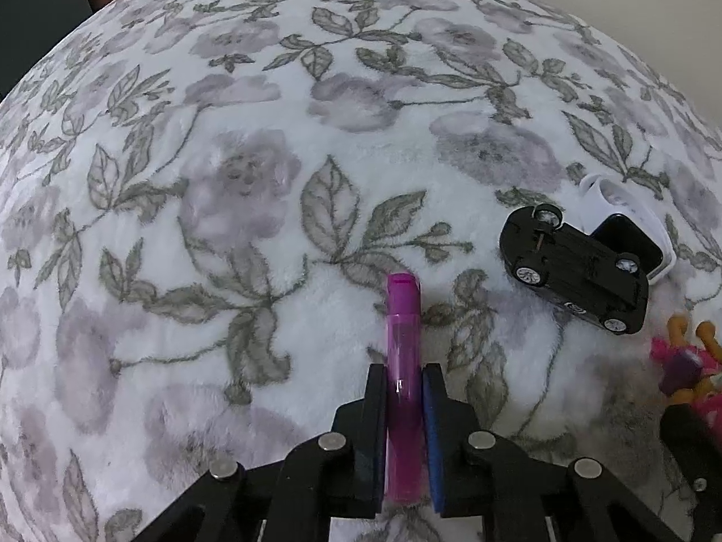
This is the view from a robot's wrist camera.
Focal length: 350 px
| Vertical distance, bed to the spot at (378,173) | 0.000 m |
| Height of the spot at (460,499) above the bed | 0.062 m |
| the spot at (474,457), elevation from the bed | 0.057 m |
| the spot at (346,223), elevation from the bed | 0.000 m |
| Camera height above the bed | 0.133 m |
